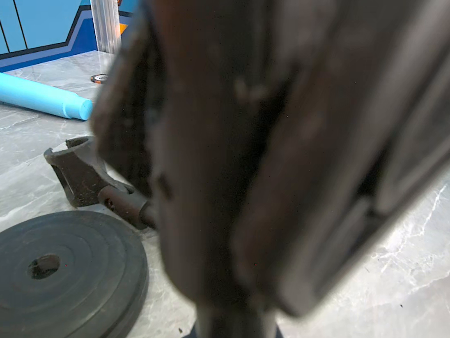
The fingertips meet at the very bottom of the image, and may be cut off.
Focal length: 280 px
Along the gripper's forward direction, how far do the fingertips have left to the black clip at pixel (76, 175) (cm)? Return JSON.
Answer: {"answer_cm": 12.7}
Identify whether the black clip at pixel (76, 175) is left or right of the gripper in the image. Return JSON.
Answer: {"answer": "left"}
